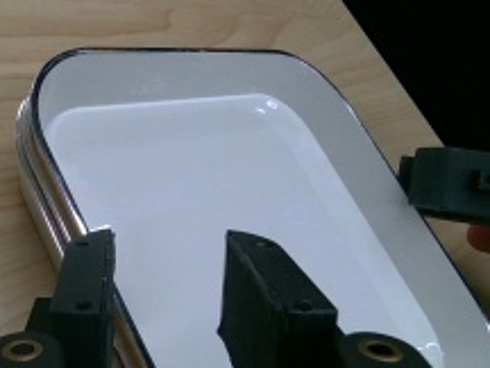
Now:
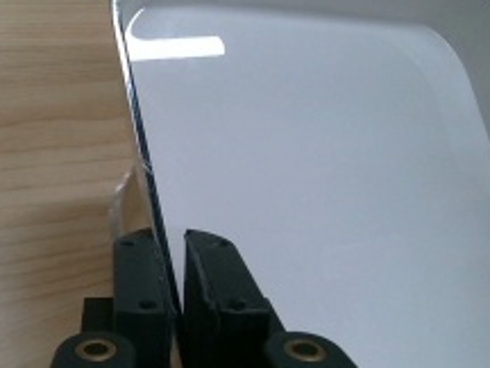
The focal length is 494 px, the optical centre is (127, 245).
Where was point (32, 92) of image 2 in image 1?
out of view
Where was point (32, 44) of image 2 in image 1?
out of view
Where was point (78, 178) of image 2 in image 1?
out of view
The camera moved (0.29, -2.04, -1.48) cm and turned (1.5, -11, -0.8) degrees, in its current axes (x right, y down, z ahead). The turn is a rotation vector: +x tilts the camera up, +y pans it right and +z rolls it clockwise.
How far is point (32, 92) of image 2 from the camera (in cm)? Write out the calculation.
In image 1: out of view, so can't triangulate
Depth ≈ 19.2 cm
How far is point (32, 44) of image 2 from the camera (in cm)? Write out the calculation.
In image 1: out of view, so can't triangulate
Depth ≈ 20.3 cm
